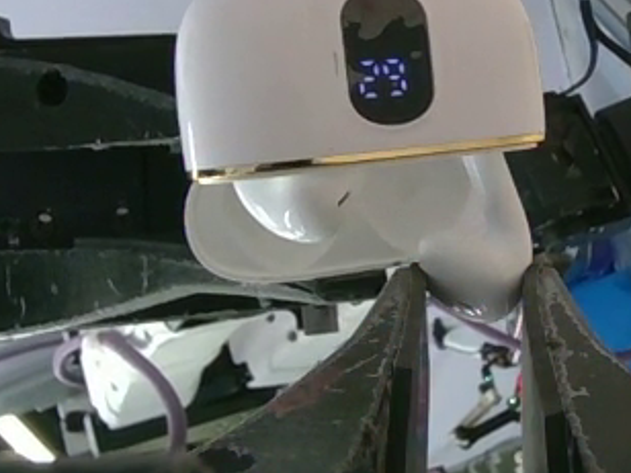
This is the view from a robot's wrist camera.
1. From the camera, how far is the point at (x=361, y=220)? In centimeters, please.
about 13.5 cm
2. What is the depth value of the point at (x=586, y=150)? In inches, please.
about 18.9 in
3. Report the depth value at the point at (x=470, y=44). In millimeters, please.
about 125 mm
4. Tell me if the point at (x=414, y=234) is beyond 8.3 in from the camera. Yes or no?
no
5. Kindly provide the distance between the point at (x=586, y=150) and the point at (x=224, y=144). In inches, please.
about 15.5 in
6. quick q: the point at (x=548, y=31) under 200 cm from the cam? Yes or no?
yes
